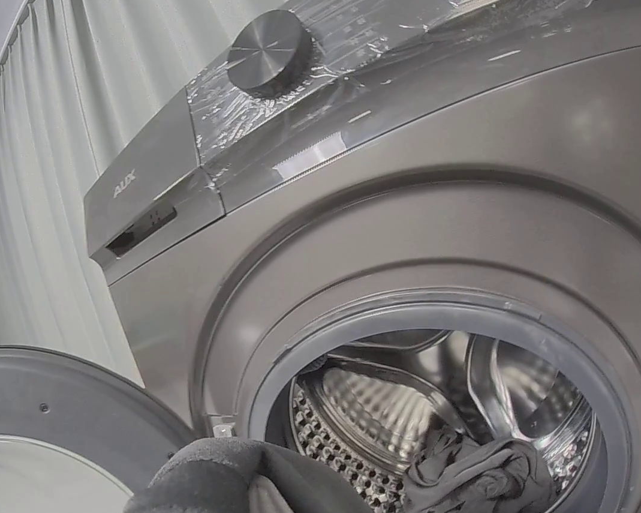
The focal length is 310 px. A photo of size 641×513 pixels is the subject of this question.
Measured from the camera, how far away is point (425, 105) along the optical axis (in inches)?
6.50

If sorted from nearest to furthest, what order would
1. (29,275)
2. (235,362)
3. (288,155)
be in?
(288,155)
(235,362)
(29,275)

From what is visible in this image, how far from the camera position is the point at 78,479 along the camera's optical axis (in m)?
0.17

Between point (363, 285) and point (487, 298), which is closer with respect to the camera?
point (487, 298)

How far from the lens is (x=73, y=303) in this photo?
1.19 meters

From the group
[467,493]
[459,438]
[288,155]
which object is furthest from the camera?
[459,438]

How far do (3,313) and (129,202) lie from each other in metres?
2.95

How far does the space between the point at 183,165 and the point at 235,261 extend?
0.09 m

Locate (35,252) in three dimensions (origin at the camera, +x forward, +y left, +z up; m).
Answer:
(1.305, 1.595, 0.088)

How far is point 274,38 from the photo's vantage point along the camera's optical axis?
0.18 metres

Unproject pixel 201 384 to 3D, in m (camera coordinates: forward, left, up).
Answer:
(0.269, 0.111, -0.123)

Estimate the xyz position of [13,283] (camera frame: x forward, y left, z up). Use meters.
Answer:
(1.529, 2.167, -0.107)

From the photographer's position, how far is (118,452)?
0.653 feet

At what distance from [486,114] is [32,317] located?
2.38 metres

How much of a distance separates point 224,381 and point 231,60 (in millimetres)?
262

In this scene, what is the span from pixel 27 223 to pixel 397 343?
2029 mm

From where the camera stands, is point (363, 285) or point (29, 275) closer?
point (363, 285)

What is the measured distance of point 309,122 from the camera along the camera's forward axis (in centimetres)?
18.7

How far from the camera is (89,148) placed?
1015 millimetres

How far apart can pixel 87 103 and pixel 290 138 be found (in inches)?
52.38

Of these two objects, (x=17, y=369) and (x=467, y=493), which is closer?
(x=17, y=369)

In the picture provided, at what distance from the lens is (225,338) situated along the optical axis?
0.25m

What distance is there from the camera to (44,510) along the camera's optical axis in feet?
0.47
